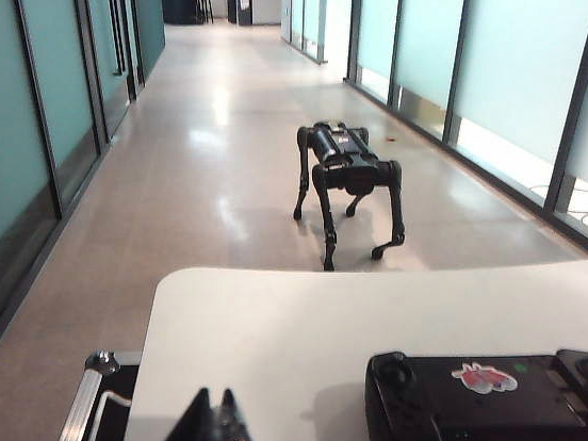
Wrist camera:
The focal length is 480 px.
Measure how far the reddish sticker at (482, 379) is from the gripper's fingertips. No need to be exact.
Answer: 15 in.
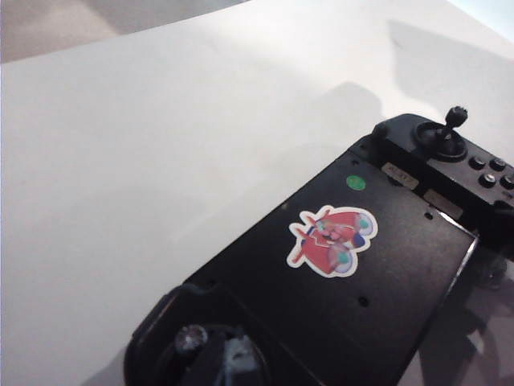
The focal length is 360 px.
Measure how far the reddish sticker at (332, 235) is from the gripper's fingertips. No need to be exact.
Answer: 3 in.
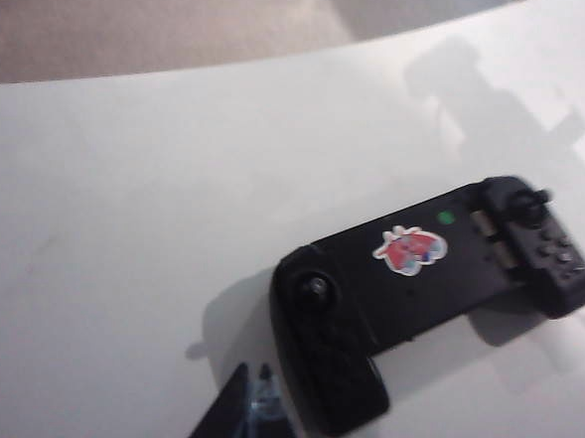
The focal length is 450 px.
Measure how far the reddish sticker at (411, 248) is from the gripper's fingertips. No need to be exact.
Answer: 9 in.
